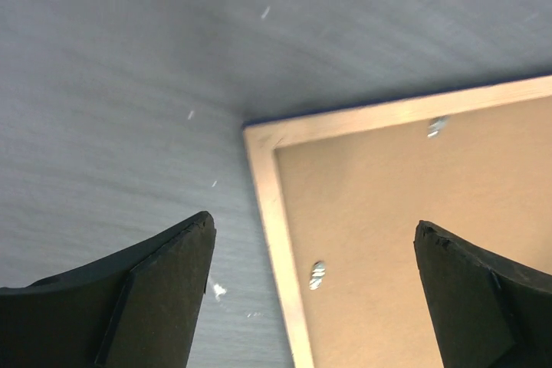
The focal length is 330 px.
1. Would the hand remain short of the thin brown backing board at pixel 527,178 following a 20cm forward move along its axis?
No.
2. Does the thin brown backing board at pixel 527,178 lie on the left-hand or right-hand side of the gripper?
right
